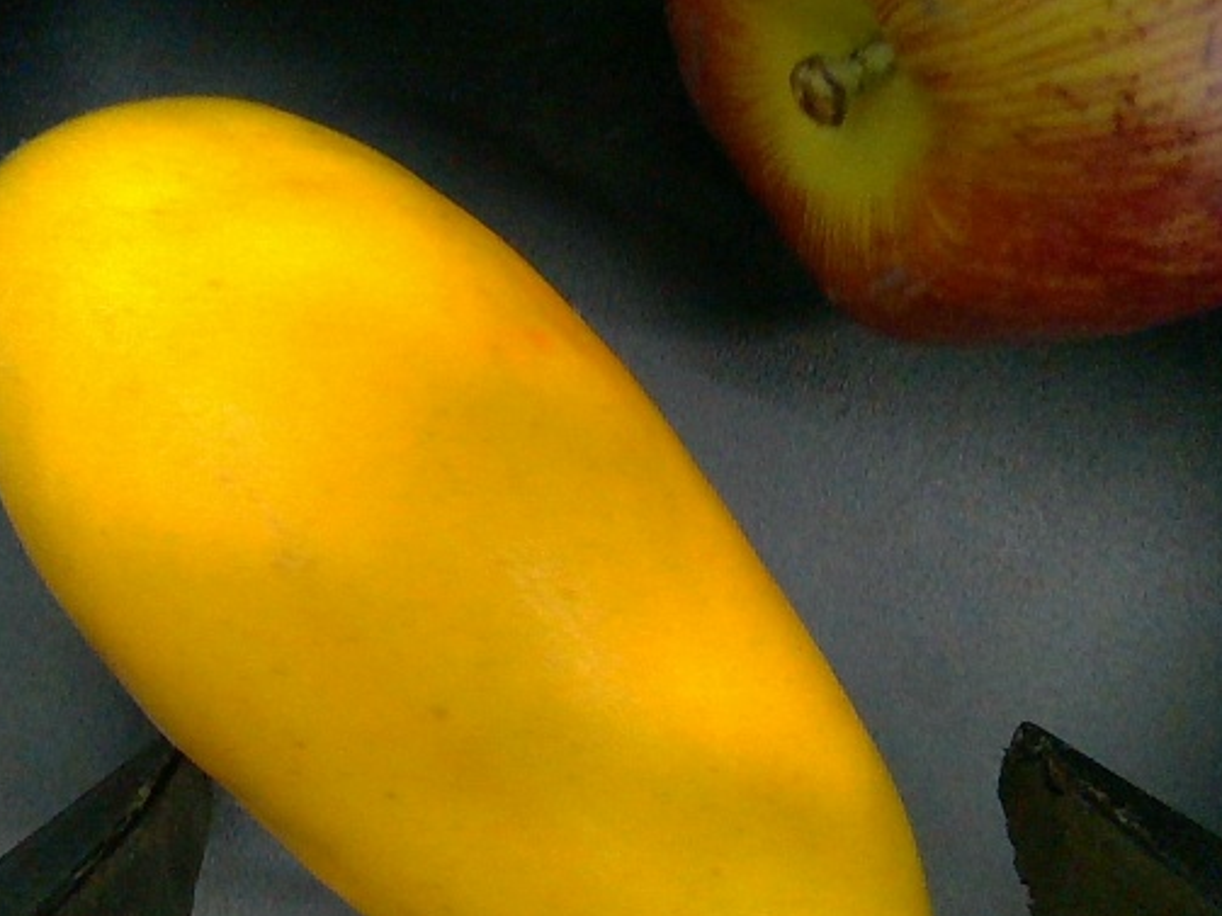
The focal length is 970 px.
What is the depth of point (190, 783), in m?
0.09
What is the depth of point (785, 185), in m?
0.10
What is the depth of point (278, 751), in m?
0.08
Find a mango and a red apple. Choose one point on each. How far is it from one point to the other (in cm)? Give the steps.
Mango: at (433, 596), depth ≈ 7.5 cm
Red apple: at (992, 129), depth ≈ 7.7 cm
Difference in the image plane ≈ 5.8 cm
Depth difference = 7.7 − 7.5 = 0.2 cm
Distance = √(difference in the image plane² + depth difference²) = √(5.8² + 0.2²) = 5.8 cm
